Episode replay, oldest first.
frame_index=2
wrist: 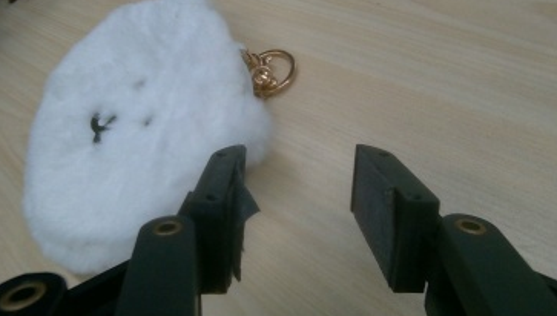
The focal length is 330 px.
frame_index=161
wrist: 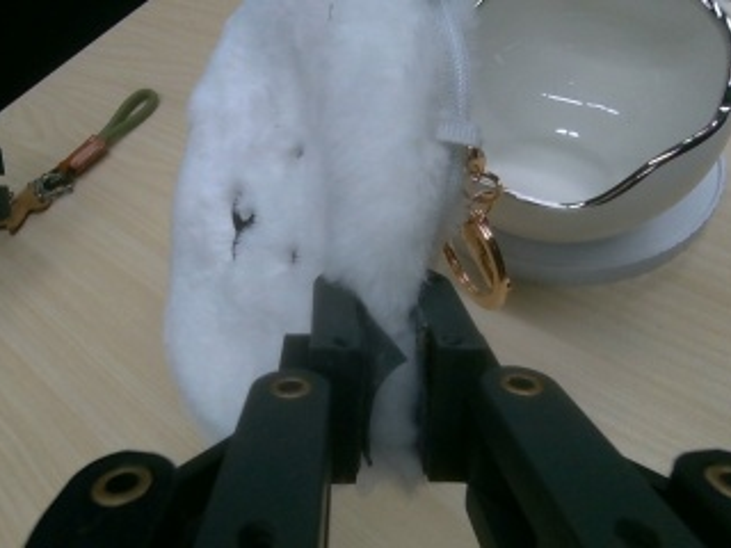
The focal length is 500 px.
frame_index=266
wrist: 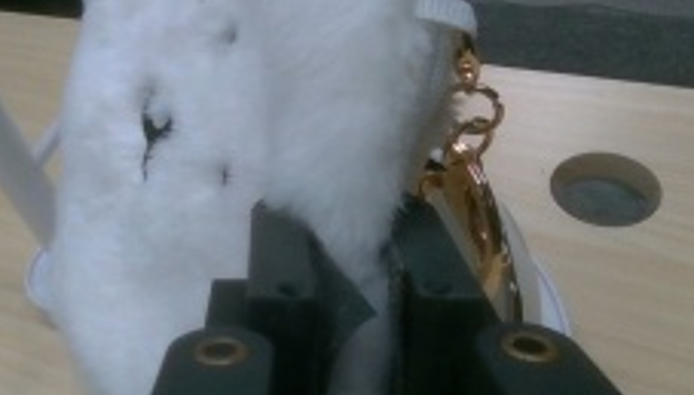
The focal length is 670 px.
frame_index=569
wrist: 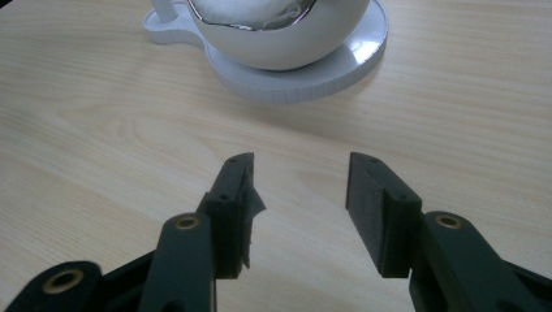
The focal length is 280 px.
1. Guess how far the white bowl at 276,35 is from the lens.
around 0.173 m
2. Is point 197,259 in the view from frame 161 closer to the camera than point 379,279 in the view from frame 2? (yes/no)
no
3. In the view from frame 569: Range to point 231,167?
around 0.095 m
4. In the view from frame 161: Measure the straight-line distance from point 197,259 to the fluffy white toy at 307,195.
around 0.056 m
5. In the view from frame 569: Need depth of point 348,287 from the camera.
around 0.149 m
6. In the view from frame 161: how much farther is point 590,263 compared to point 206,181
around 0.100 m
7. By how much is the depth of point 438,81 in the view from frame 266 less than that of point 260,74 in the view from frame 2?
0.083 m
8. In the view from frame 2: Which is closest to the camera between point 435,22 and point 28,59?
point 435,22
